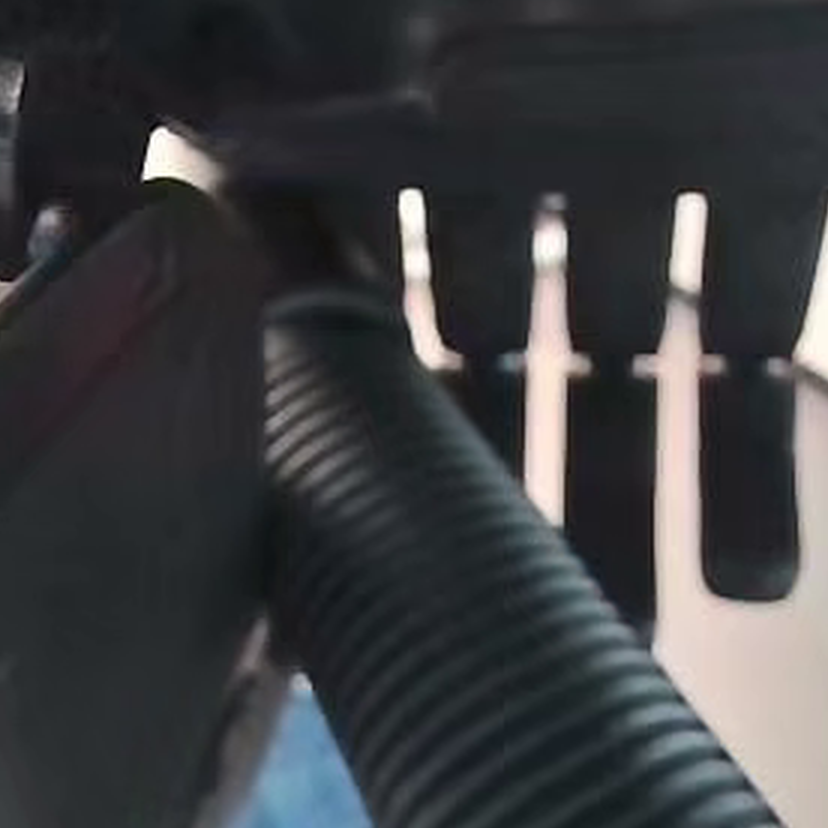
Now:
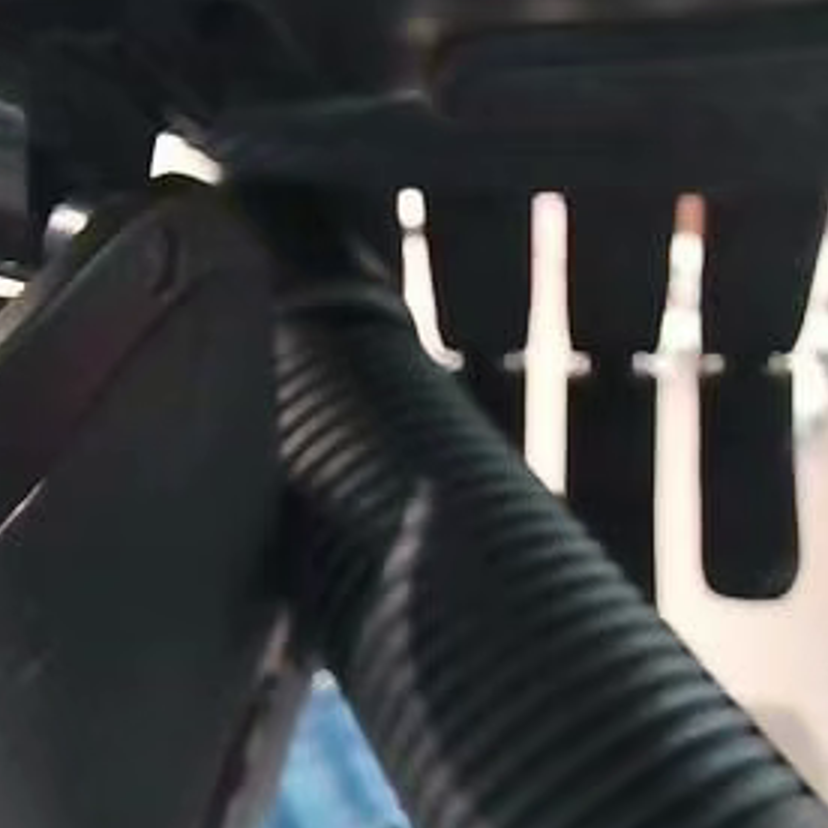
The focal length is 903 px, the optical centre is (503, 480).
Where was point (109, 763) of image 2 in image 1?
on the gripper
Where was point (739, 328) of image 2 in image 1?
on the gripper
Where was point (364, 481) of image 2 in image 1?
moved
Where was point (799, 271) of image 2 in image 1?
on the gripper
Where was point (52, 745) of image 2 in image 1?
on the gripper
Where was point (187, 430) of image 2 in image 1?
on the gripper
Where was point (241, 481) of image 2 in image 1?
on the gripper
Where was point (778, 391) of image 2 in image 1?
on the gripper
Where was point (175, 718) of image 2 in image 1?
on the gripper
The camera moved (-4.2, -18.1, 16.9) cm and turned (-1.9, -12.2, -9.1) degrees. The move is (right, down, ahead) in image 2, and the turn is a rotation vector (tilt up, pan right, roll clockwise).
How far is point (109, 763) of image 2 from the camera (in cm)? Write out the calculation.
Match in image 1: it moves with the camera, so can't triangulate
Depth by eye ≈ 6.9 cm
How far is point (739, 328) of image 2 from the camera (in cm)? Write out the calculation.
Match in image 1: it moves with the camera, so can't triangulate
Depth by eye ≈ 12.5 cm
